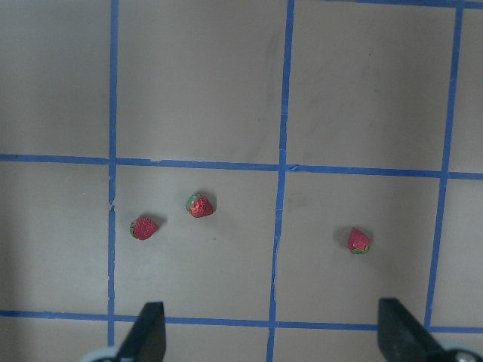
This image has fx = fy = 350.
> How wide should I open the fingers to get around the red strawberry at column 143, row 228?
0.034 m.
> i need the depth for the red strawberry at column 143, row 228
0.484 m.
